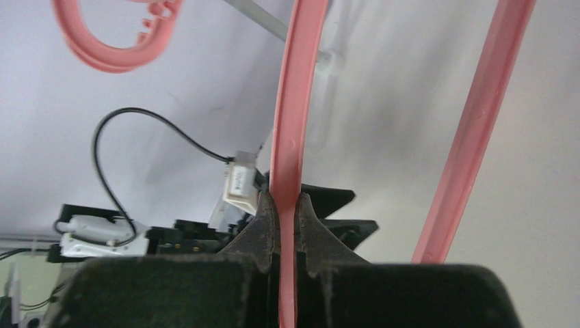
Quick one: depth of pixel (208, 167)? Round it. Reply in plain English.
Approximately 78 cm.
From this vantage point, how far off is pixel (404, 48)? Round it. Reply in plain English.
46 cm.
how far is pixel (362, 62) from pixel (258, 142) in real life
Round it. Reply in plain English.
The distance is about 38 cm.
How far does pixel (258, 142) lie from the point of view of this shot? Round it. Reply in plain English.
I'd estimate 81 cm.
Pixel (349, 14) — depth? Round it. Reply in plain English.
It's about 59 cm away.
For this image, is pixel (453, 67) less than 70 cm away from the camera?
Yes.
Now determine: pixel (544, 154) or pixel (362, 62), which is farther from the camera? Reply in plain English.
That would be pixel (362, 62).
